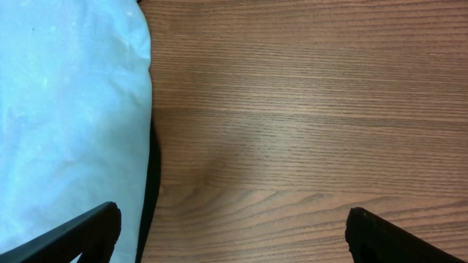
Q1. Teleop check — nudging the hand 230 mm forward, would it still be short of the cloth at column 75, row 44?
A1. nope

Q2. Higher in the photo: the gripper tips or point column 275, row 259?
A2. the gripper tips

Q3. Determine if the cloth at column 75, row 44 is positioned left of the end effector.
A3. yep

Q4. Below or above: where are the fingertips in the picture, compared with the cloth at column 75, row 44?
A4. below

